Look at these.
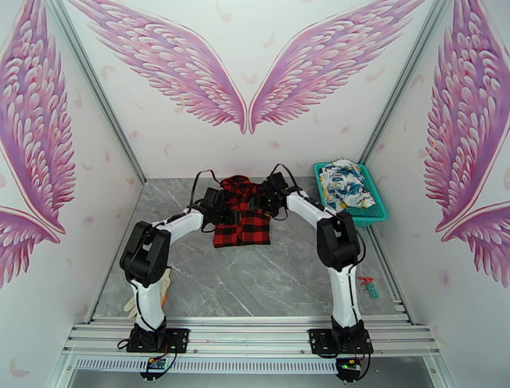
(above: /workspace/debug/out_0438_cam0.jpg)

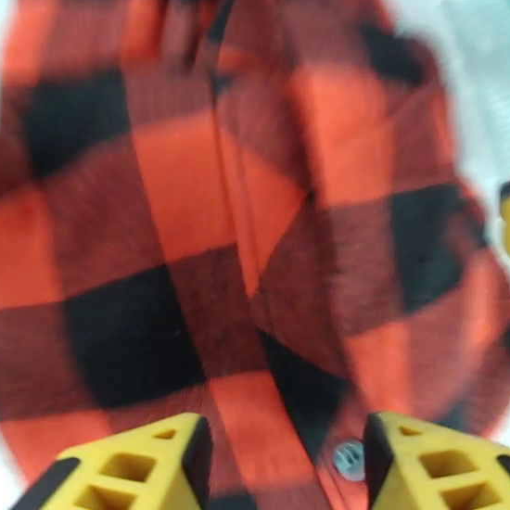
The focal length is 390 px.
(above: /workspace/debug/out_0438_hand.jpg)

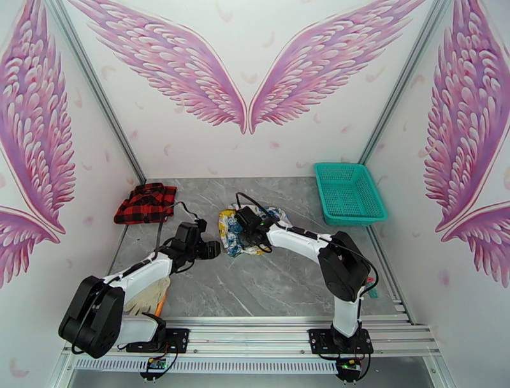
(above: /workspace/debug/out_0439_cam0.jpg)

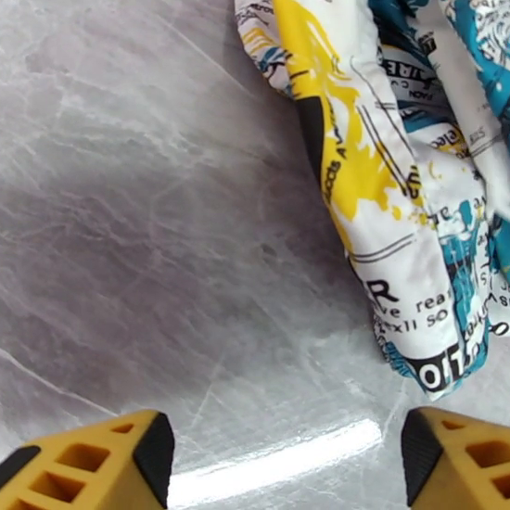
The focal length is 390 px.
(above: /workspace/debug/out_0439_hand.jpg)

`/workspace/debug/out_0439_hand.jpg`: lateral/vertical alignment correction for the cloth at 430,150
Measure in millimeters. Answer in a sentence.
The in-plane displacement between the gripper axis and the cloth at 430,150 amounts to 47 millimeters right and 52 millimeters up.

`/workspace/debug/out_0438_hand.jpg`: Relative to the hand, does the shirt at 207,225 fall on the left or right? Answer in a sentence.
Relative to the end effector, the shirt at 207,225 falls on the left.

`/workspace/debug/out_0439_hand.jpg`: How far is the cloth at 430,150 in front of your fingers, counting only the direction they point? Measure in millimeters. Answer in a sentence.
Projected onto the approach axis, the distance from the fingertips to the cloth at 430,150 comes to 70 millimeters.

